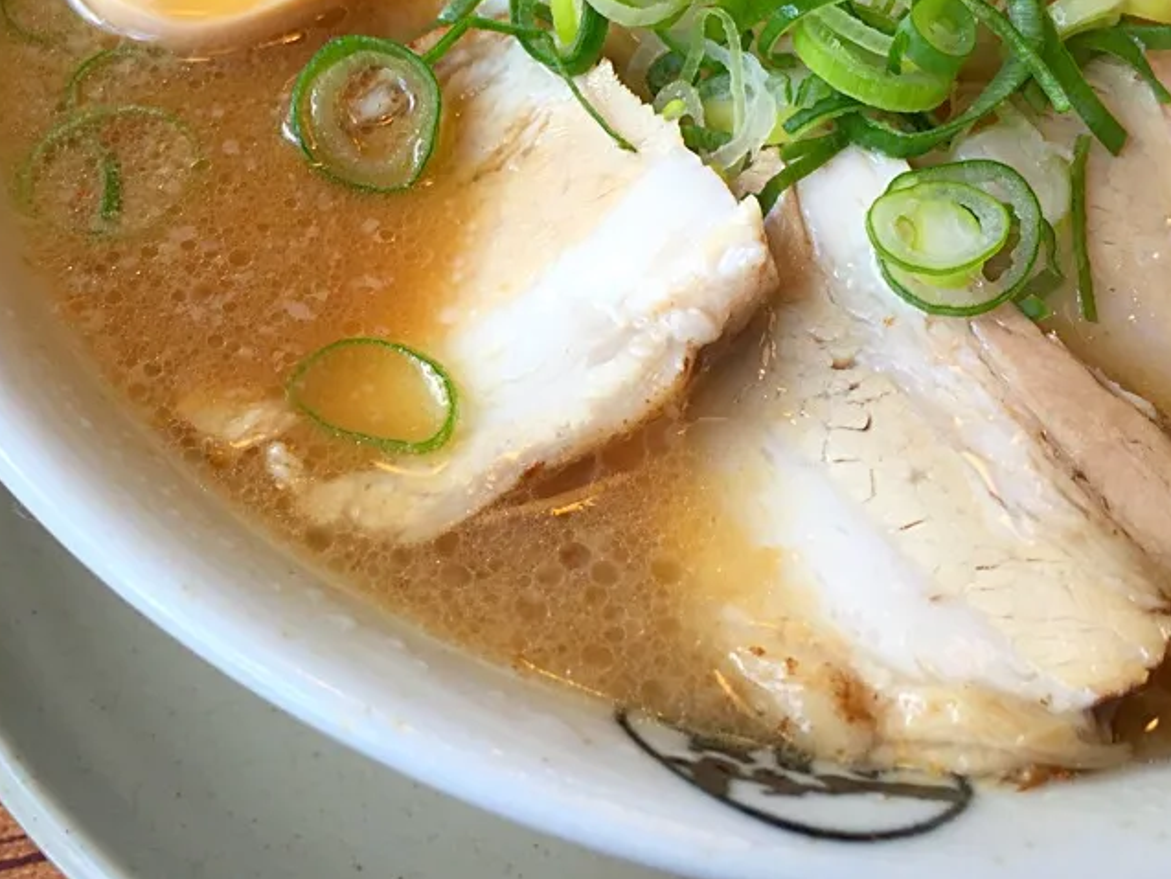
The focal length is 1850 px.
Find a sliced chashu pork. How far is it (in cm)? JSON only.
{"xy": [938, 521], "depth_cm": 19.9}
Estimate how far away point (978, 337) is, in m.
0.21
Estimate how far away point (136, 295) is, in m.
0.23
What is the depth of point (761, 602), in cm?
20.3
